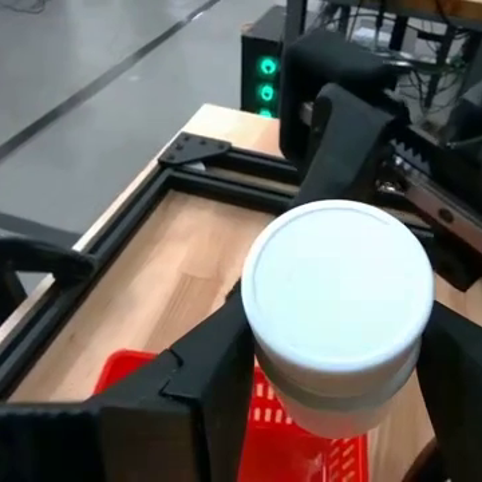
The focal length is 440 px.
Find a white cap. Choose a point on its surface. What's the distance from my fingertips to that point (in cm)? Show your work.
Where the fingertips would meet: pixel (340, 320), depth ≈ 11.0 cm
White cap: pixel (338, 281), depth ≈ 7.8 cm
Forward = object depth − fingertip depth = 7.8 − 11.0 = -3.2 cm
Right of the fingertips ≈ -0.3 cm
Down from the fingertips ≈ -1.2 cm
Total distance = √(forward² + right² + down²) = √((-3.2)² + (-0.3)² + (-1.2)²) = 3.4 cm
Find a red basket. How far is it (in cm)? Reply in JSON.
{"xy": [287, 455], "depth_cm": 27.5}
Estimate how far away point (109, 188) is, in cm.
176.0
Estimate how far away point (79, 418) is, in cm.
3.5
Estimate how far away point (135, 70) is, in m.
2.572
